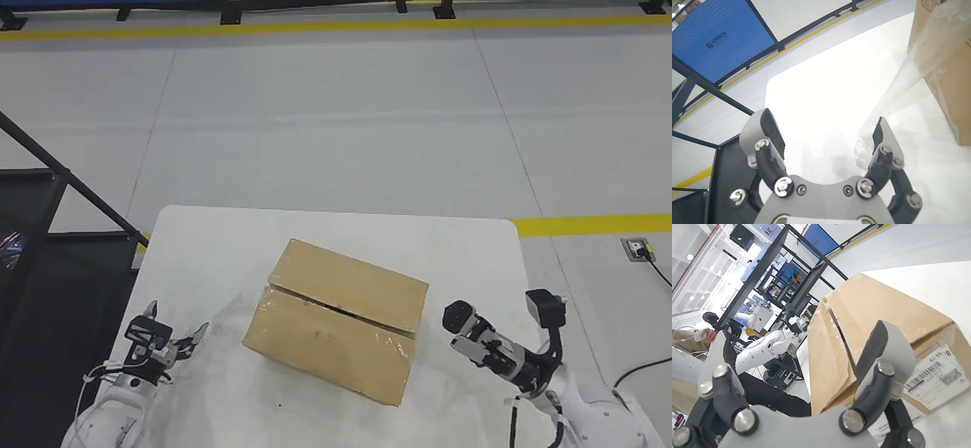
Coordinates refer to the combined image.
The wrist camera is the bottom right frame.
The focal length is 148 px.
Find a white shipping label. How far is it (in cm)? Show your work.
Position in the image: (936, 376)
Opposite edges: (910, 397), (959, 363)
Span in the image = sqrt((959 - 910)^2 + (397 - 363)^2) = 60 px
Real span: about 8.8 cm
Depth = focal length * real span / span in the image = 148 * 8.8 / 60 = 21.7 cm
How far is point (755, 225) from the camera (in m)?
3.48
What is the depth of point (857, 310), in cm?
33.2
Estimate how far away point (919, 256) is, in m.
1.38
